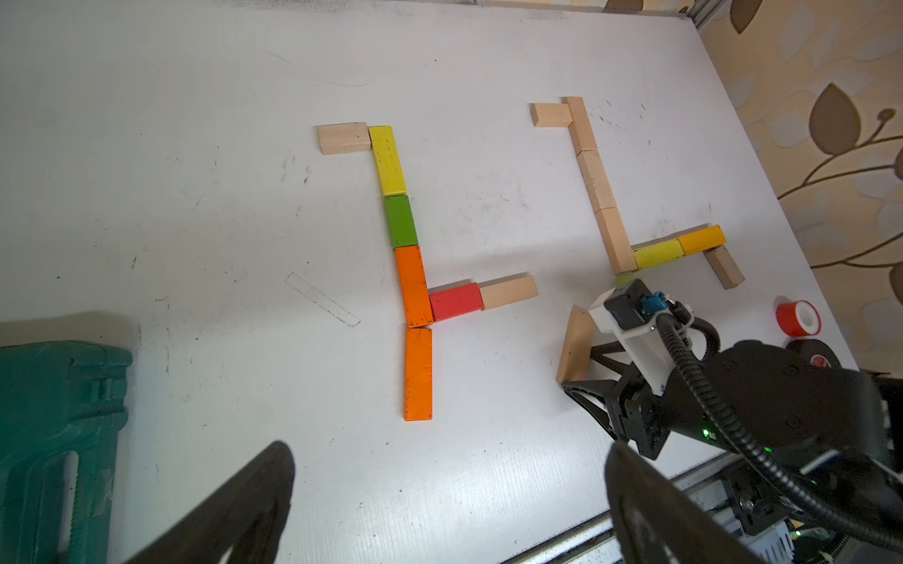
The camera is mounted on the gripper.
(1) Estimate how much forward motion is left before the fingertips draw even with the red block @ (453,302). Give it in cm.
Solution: 24.9 cm
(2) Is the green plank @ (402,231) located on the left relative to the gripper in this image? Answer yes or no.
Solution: Yes
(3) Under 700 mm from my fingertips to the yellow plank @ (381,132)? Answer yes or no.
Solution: Yes
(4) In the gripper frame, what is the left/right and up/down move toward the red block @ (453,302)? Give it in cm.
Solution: Right 0.4 cm / down 9.5 cm
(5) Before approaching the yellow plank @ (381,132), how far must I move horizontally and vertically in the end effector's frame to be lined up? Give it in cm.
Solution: Left 8.6 cm / up 6.6 cm
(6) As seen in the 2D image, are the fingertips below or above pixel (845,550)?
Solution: Above
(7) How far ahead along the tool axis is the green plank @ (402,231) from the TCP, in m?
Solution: 0.292 m
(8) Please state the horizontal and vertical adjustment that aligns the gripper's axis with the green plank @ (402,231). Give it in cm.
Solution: Left 5.5 cm / down 3.0 cm
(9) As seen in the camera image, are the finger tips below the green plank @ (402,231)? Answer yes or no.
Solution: Yes
